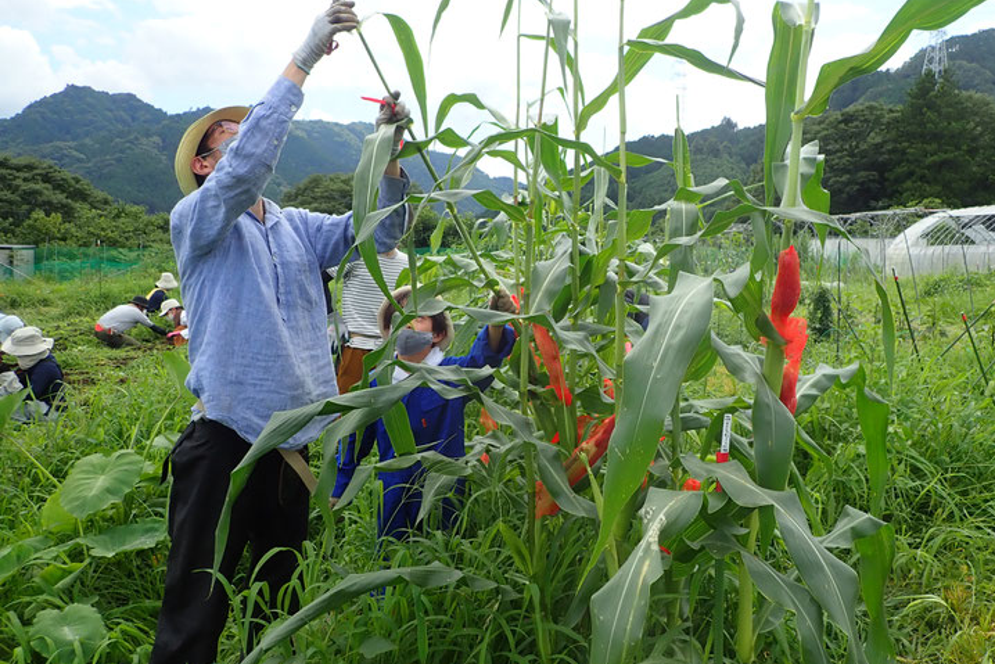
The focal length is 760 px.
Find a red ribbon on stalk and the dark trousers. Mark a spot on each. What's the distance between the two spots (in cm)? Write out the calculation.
Red ribbon on stalk: at (789, 323), depth ≈ 145.5 cm
Dark trousers: at (193, 555), depth ≈ 202.8 cm
Difference in the image plane ≈ 155.3 cm
Depth difference = 202.8 - 145.5 = 57.3 cm
Total distance = √(difference in the image plane² + depth difference²) = √(155.3² + 57.3²) = 165.5 cm
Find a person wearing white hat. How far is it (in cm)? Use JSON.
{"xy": [245, 361], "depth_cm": 207.3}
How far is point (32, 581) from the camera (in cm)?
245.7
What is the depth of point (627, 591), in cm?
121.7
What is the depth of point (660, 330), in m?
1.187
